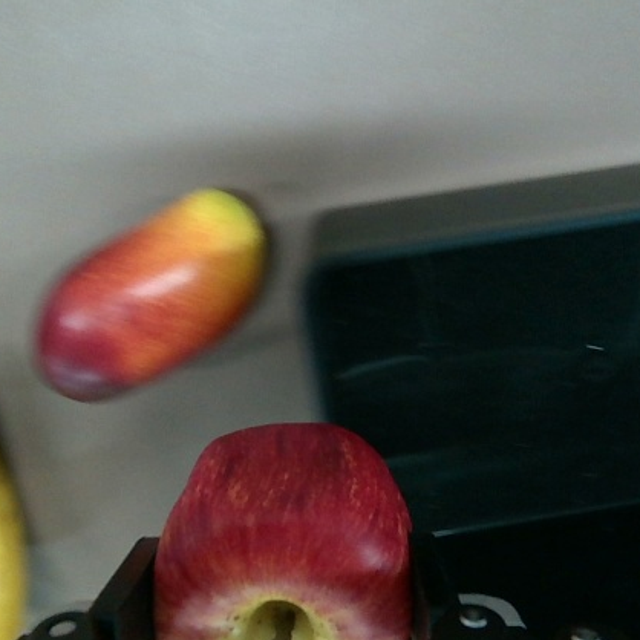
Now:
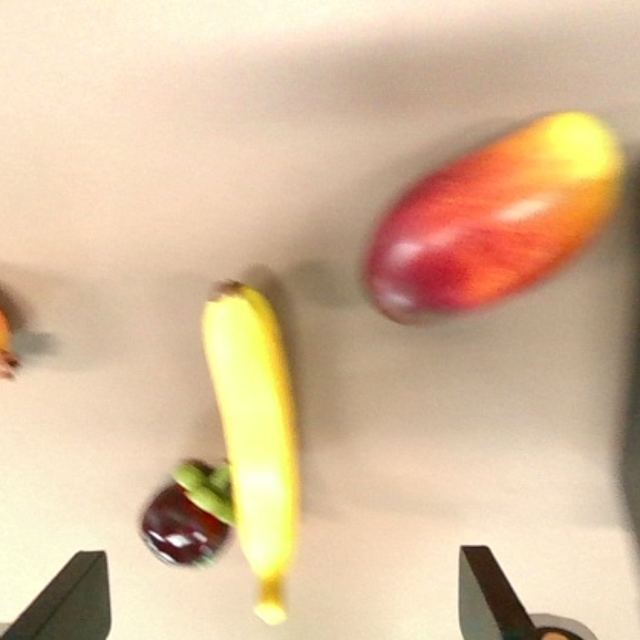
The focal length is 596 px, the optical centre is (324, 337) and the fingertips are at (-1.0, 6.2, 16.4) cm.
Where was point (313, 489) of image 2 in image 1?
[51, 582]
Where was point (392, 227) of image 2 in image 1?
[55, 304]
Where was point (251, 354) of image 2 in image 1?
out of view
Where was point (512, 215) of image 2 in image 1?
[151, 288]
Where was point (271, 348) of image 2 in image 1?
out of view
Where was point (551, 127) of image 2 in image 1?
[191, 204]
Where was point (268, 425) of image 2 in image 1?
out of view
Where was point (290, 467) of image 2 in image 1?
[4, 562]
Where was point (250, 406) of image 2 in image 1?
out of view
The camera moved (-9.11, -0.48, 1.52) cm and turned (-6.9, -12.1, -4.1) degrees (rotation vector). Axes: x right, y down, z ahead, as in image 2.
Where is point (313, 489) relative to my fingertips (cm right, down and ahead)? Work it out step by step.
In image 1: (51, 582)
Lens distortion: small
With the camera's turn undone = (51, 582) rotated by (6.9, 12.1, 4.1) degrees = (187, 474)
Shift in x = 187 - 313 = -126 px
Pixels from centre = 187 - 324 = -137 px
Depth = (focal length * move right - pixels from centre * move ahead) / shift = (596 * (-9.11) - (-137) * 1.52) / (-126) = (-5429.56 - (-208.24)) / (-126) = -5221.32 / (-126) = 41.4 cm
Right of the camera = (x - centre x) * depth / focal length = (313 - 324) * 41.4 / 596 = -0.8 cm
Down from the camera = (y - centre y) * depth / focal length = (489 - 337) * 41.4 / 596 = 10.6 cm
Offset = (right, down, depth) - fingertips = (-0.8, 10.6, 41.4) - (-1.0, 6.2, 16.4) = (0.2, 4.4, 25.0) cm
Is that point where the fingertips would close? no
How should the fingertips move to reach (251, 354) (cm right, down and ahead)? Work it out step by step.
In image 1: out of view, so can't triangulate
Depth by eye: about 30.8 cm
Right of the camera = (x - centre x) * depth / focal length = (251 - 324) * 30.8 / 596 = -3.8 cm
Down from the camera = (y - centre y) * depth / focal length = (354 - 337) * 30.8 / 596 = 0.9 cm
Offset = (right, down, depth) - fingertips = (-3.8, 0.9, 30.8) - (-1.0, 6.2, 16.4) = (-2.8, -5.3, 14.4) cm
Is that point where the fingertips would close? no
